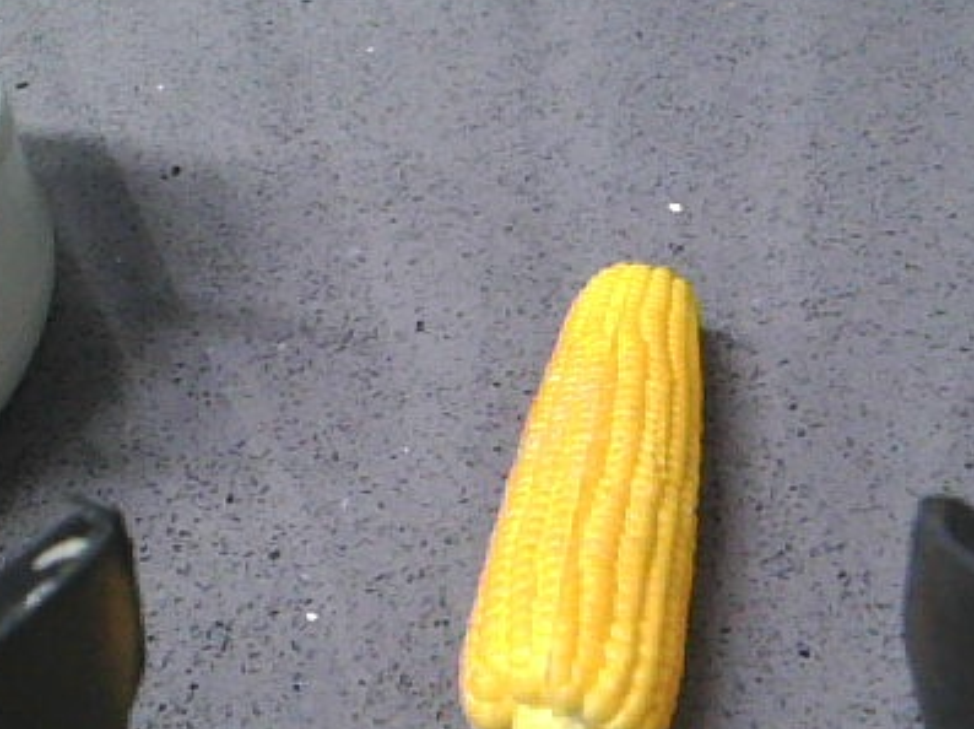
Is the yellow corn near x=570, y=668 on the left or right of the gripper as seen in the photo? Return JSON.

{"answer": "right"}

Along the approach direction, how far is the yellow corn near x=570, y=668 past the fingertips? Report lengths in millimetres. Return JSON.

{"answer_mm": 116}

